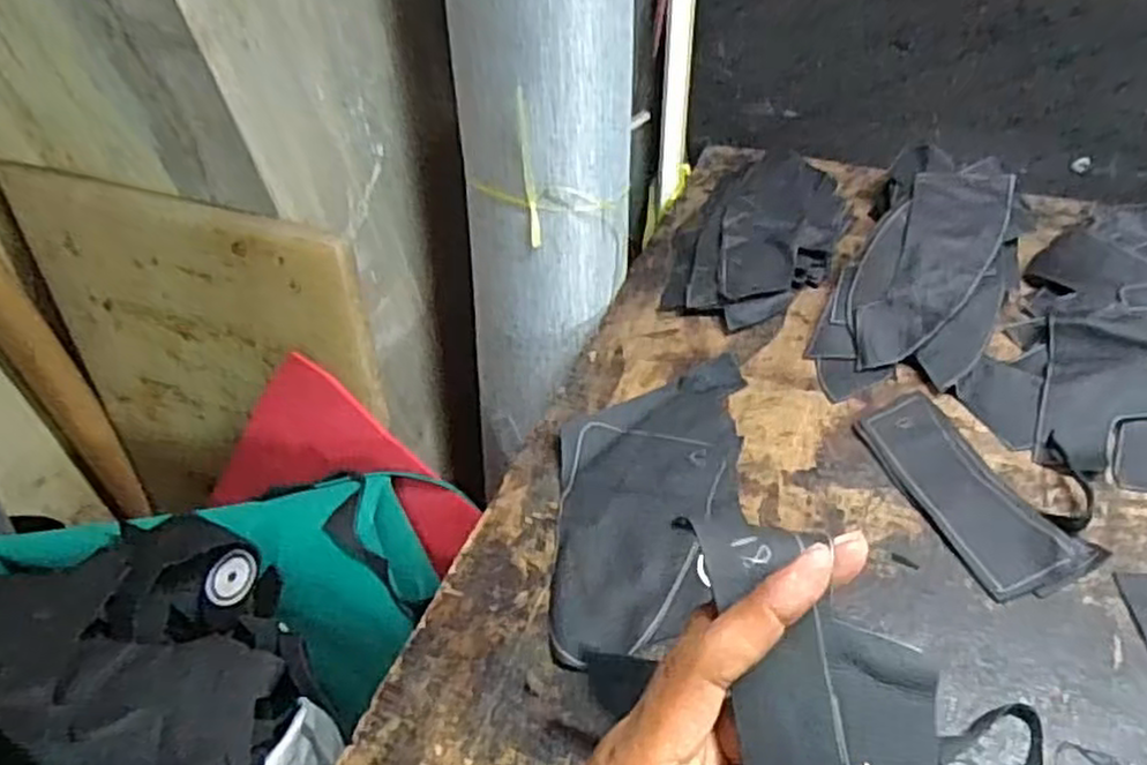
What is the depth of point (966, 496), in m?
0.493
